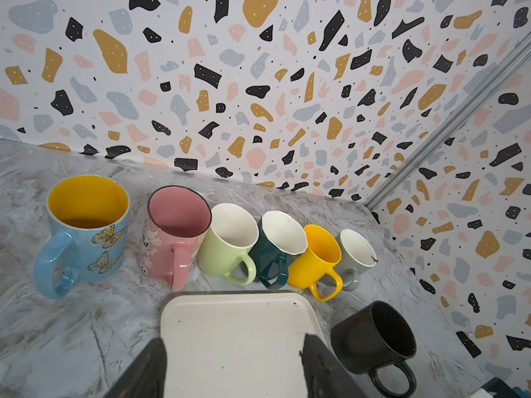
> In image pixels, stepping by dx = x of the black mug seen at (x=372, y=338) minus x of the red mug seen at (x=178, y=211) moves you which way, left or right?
right
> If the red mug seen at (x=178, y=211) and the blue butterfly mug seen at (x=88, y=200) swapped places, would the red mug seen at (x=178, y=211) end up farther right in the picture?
no
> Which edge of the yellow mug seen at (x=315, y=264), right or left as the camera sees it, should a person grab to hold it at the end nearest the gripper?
left
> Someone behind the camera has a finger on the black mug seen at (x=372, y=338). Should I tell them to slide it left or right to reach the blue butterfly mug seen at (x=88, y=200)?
left
